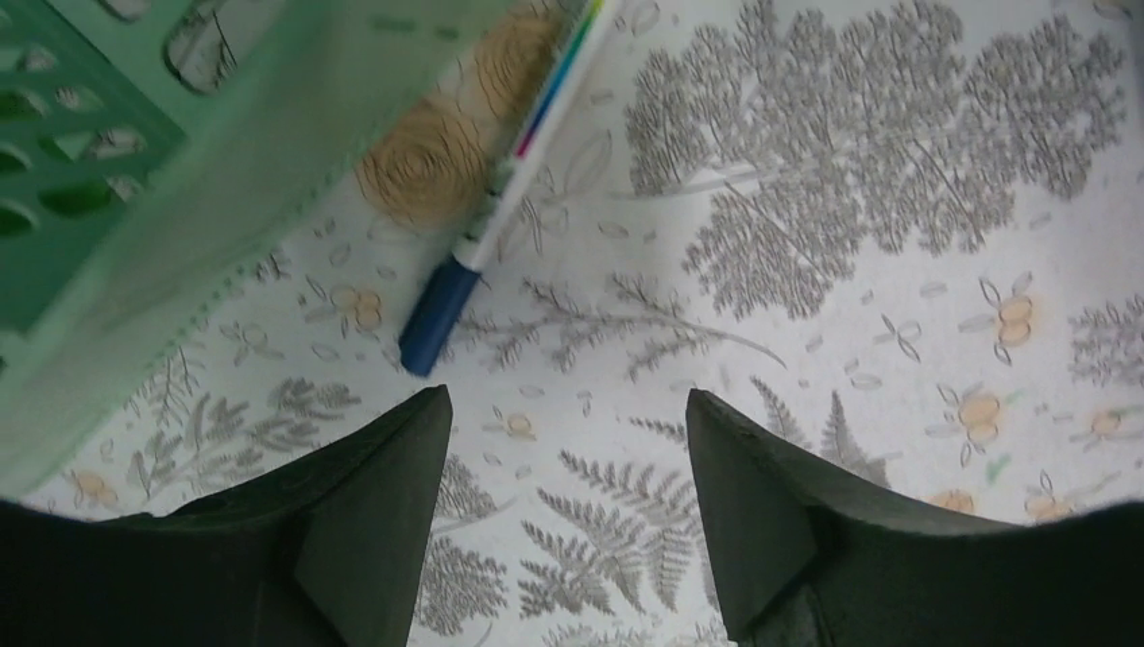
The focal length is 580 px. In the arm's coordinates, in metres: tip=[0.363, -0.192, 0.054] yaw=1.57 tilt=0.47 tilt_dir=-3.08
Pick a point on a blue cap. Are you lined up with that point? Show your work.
Blue cap: pixel (455, 279)
Spot straight below the gripper: (572, 336)
Offset right in the image ≈ -0.035 m
Offset up in the image ≈ 0.022 m
Image right, in the arm's axes = (cos(yaw), sin(yaw)) = (cos(1.57), sin(1.57)) = (0.001, 1.000)
Image up, in the arm's axes = (-sin(yaw), cos(yaw)) = (-1.000, 0.001)
Move = offset right * image right + offset up * image up = -0.035 * (0.001, 1.000) + 0.022 * (-1.000, 0.001) = (-0.022, -0.035) m
Goal = tip + move = (0.363, -0.192) + (-0.022, -0.035) = (0.341, -0.227) m
Length of the move = sqrt((-0.022)^2 + (-0.035)^2) = 0.041 m
Lined up (within 0.02 m)? 0.041 >= 0.02, so no
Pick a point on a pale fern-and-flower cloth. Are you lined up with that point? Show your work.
Pale fern-and-flower cloth: pixel (823, 236)
Spot straight below the gripper: (572, 336)
Offset right in the image ≈ 0.074 m
Offset up in the image ≈ 0.034 m
Image right, in the arm's axes = (cos(yaw), sin(yaw)) = (cos(1.57), sin(1.57)) = (0.001, 1.000)
Image up, in the arm's axes = (-sin(yaw), cos(yaw)) = (-1.000, 0.001)
Move = offset right * image right + offset up * image up = 0.074 * (0.001, 1.000) + 0.034 * (-1.000, 0.001) = (-0.034, 0.074) m
Goal = tip + move = (0.363, -0.192) + (-0.034, 0.074) = (0.329, -0.118) m
Length of the move = sqrt((-0.034)^2 + 0.074^2) = 0.081 m
Lined up (within 0.02 m)? 0.081 >= 0.02, so no
